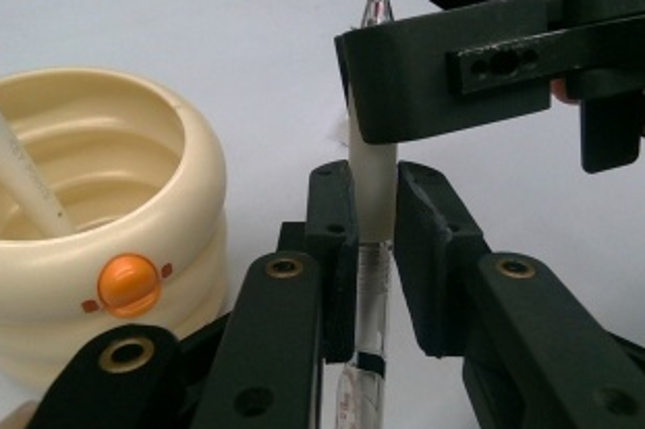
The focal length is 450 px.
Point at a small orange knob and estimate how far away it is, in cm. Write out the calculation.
Position in the image: (129, 284)
Opposite edges: (98, 286), (160, 286)
Apparent size = 160 - 98 = 62 px
Real size: about 1.7 cm
Distance from the camera = focal length * real size / apparent size = 450 * 1.7 / 62 = 12.3 cm
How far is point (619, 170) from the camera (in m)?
0.355
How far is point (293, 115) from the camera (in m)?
0.324
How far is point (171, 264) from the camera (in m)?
0.137
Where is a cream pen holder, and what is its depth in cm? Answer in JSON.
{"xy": [30, 293], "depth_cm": 11.8}
